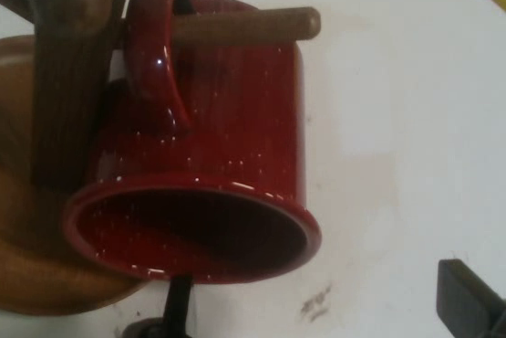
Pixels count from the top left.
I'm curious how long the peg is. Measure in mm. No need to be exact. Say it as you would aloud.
Forty-two millimetres
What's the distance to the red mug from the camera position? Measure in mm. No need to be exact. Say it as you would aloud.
One hundred seventy-seven millimetres
